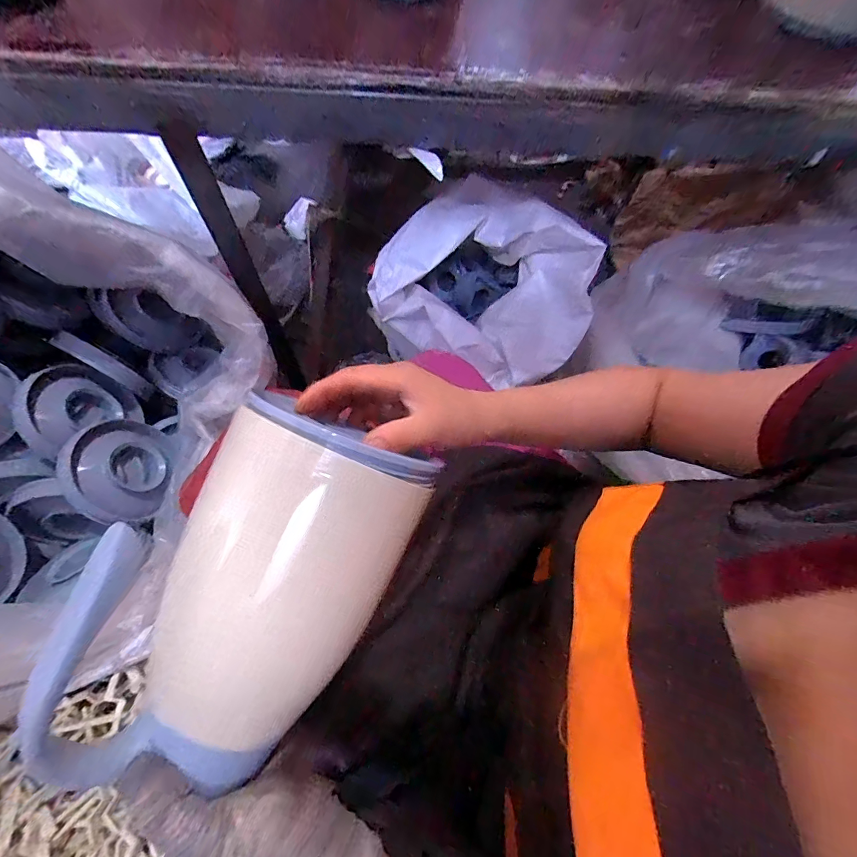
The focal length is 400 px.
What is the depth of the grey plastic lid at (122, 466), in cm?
52.3
